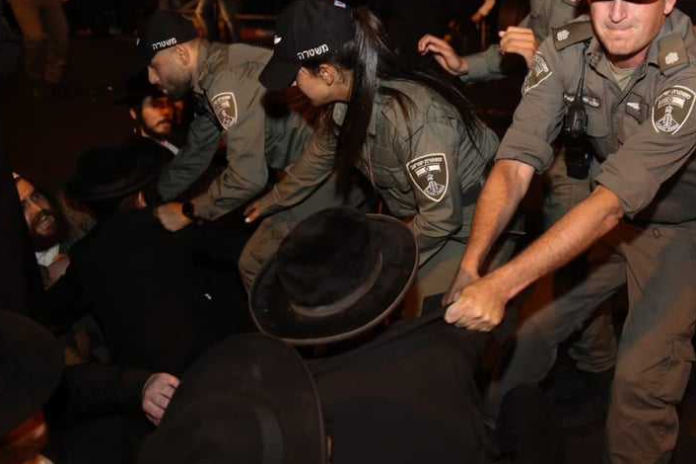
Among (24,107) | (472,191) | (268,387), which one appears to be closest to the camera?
(268,387)

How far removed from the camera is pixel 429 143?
8.61ft

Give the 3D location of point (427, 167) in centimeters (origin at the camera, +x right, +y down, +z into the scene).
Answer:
(28, -23, 261)

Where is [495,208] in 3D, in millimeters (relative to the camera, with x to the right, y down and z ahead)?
(486, -77, 2459)

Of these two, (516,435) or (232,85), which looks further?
(232,85)

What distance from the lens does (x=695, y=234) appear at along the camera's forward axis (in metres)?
2.54

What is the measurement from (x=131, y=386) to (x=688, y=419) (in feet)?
7.74

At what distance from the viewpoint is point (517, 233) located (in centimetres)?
304

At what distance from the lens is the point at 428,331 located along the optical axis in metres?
1.96

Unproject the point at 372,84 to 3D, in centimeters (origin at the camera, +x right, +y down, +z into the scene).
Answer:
(9, -54, 272)

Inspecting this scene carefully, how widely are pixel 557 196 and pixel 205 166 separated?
168 centimetres

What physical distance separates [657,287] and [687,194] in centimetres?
33

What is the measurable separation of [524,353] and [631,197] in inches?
40.1

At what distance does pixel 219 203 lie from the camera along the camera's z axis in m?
3.41

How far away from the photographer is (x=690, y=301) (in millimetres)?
2478

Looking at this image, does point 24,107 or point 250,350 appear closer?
point 250,350

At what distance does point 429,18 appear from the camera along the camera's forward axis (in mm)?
6193

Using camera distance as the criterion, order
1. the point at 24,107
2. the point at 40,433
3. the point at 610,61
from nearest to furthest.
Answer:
the point at 40,433 → the point at 610,61 → the point at 24,107

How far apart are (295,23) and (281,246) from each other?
1057 mm

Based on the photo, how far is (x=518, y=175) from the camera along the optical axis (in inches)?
99.5

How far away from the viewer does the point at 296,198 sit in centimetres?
339

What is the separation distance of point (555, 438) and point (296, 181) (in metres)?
1.67

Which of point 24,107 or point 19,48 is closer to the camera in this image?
point 19,48
